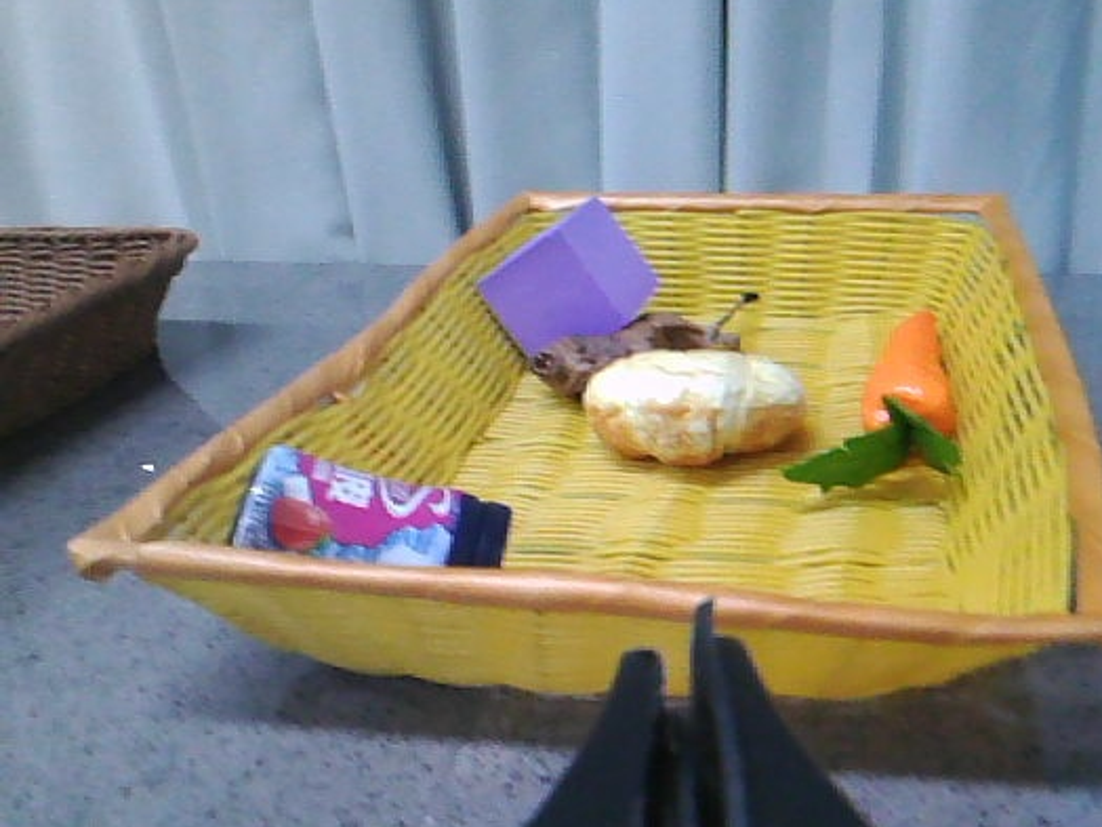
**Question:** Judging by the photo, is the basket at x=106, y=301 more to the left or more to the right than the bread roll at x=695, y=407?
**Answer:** left

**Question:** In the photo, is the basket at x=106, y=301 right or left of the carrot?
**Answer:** left

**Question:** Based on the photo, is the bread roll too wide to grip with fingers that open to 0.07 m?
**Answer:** no

